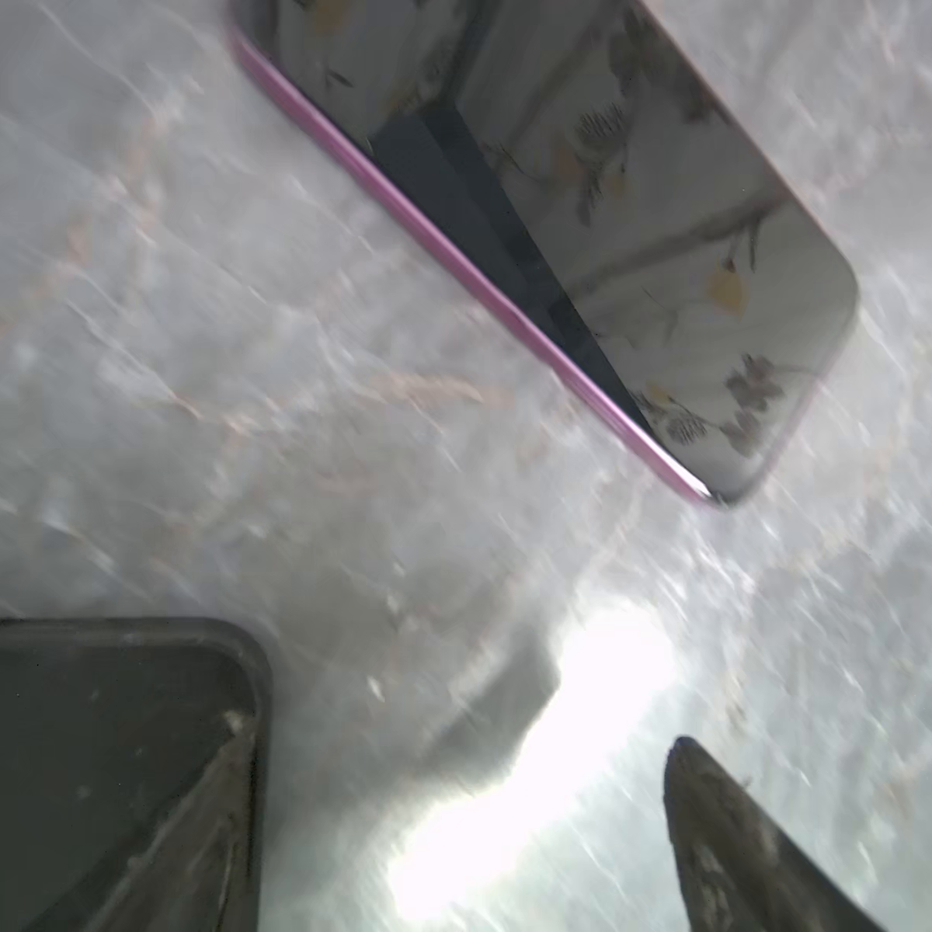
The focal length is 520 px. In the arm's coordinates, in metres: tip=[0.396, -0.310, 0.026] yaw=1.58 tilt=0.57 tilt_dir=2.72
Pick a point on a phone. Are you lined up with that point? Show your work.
Phone: pixel (530, 127)
Where the gripper would land: (433, 722)
Gap right in the image ≈ 0.019 m
Gap up in the image ≈ 0.117 m
Image right, in the arm's axes = (cos(yaw), sin(yaw)) = (cos(1.58), sin(1.58)) = (-0.009, 1.000)
Image up, in the arm's axes = (-sin(yaw), cos(yaw)) = (-1.000, -0.009)
Move = gap right × image right + gap up × image up = 0.019 × (-0.009, 1.000) + 0.117 × (-1.000, -0.009) = (-0.117, 0.018) m
Goal = tip + move = (0.396, -0.310) + (-0.117, 0.018) = (0.279, -0.292) m
Length of the move = √((-0.117)² + 0.018²) = 0.118 m
Lined up (within 0.02 m)? 0.118 ≥ 0.02, so no
